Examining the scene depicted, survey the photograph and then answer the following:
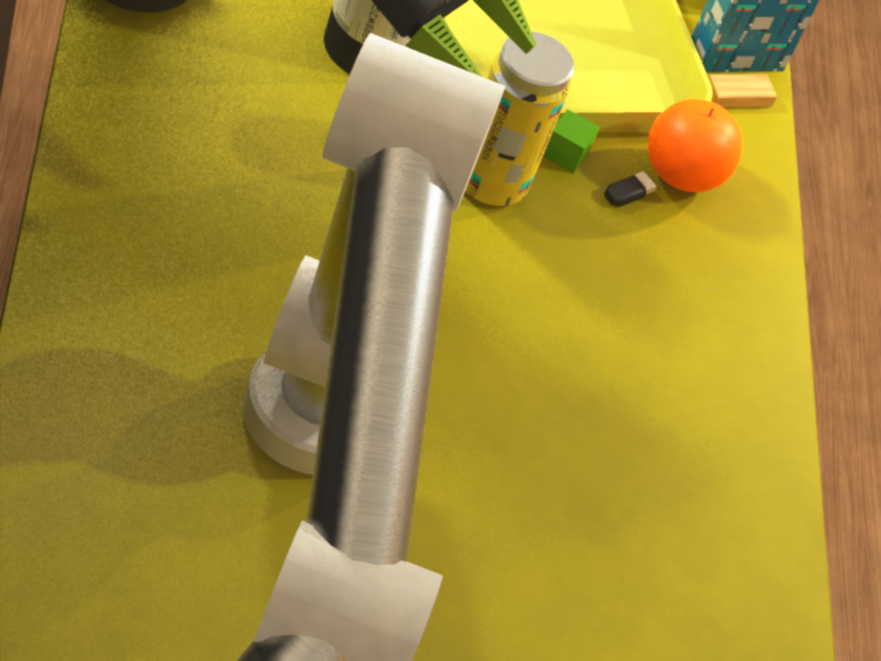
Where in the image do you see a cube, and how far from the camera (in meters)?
(570, 141), 2.107 meters

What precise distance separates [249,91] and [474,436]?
0.389 m

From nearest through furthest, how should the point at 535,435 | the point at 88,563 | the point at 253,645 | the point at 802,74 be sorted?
1. the point at 253,645
2. the point at 88,563
3. the point at 535,435
4. the point at 802,74

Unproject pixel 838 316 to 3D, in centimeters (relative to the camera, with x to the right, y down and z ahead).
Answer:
(51.0, -1.8, 311.8)

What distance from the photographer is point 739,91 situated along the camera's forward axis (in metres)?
2.228

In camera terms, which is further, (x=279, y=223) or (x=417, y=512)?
(x=279, y=223)

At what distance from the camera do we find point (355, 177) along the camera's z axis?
156.9cm

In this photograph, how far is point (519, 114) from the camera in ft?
6.529

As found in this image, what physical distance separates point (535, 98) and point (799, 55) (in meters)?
1.517

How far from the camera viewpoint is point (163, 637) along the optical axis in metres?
1.734

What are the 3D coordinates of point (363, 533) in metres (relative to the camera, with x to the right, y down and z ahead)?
(-0.047, 0.125, 1.496)

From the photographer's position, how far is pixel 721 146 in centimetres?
209.9

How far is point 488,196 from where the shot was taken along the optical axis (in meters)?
2.066

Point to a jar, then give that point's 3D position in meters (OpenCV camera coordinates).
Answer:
(521, 118), at (0.067, -0.174, 1.993)

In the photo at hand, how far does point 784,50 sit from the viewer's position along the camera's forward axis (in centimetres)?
225.9

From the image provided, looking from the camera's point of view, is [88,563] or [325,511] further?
[88,563]

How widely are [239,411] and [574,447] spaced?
270mm

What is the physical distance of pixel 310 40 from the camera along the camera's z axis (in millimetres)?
2154

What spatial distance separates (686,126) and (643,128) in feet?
0.288
